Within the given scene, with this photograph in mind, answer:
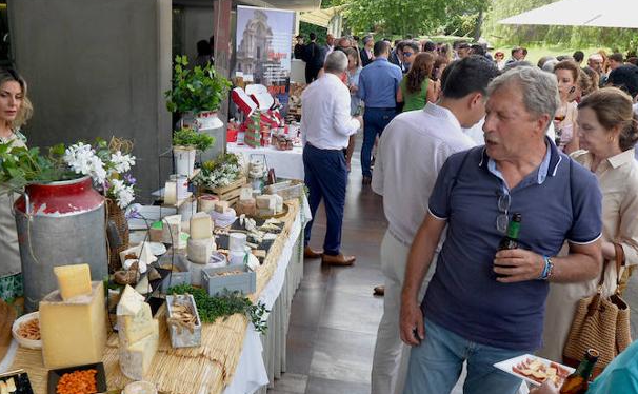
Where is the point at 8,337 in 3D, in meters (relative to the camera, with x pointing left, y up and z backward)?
(1.22, -0.55, -2.42)

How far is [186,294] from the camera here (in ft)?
9.40

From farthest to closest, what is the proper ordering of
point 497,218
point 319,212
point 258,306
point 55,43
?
point 319,212 → point 55,43 → point 258,306 → point 497,218

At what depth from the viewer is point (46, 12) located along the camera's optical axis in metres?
6.99

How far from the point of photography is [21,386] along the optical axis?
213cm

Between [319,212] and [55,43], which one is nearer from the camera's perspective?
[55,43]

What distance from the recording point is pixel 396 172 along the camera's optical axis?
11.6ft

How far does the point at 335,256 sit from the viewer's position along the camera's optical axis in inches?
250

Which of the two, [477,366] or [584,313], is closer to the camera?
[477,366]

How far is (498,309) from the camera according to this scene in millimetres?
2631

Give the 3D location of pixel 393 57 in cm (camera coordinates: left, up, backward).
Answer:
(-137, 266, -1326)

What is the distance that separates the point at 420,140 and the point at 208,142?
1628 millimetres

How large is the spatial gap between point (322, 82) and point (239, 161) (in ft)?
4.43

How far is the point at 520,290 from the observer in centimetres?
264

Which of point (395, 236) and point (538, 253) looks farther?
point (395, 236)

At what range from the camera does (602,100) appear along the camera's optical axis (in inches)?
135

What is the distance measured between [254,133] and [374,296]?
2.24 meters

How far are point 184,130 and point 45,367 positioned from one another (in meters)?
2.57

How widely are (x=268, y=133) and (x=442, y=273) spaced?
4.57m

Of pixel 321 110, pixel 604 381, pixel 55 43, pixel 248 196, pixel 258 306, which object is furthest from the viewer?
pixel 55 43

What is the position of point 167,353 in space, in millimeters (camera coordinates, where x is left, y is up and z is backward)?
(602, -620, -2510)

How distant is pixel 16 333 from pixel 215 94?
9.39 ft

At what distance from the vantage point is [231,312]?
114 inches
